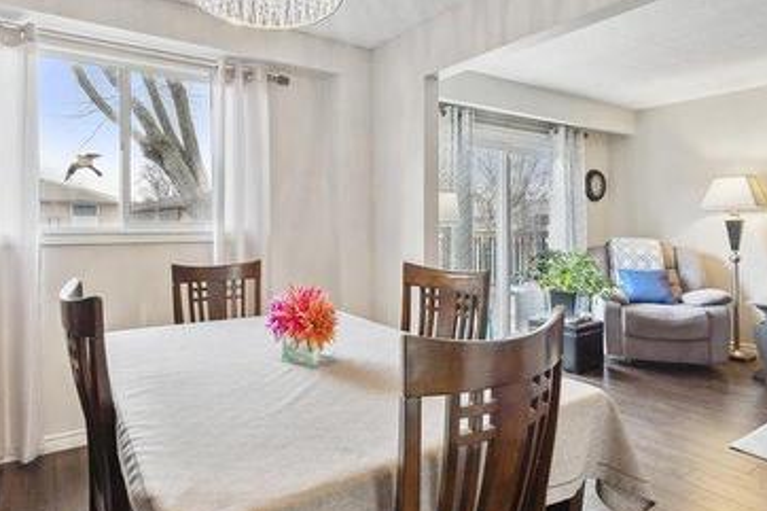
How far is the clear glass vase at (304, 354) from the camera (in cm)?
157.1
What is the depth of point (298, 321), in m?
1.550
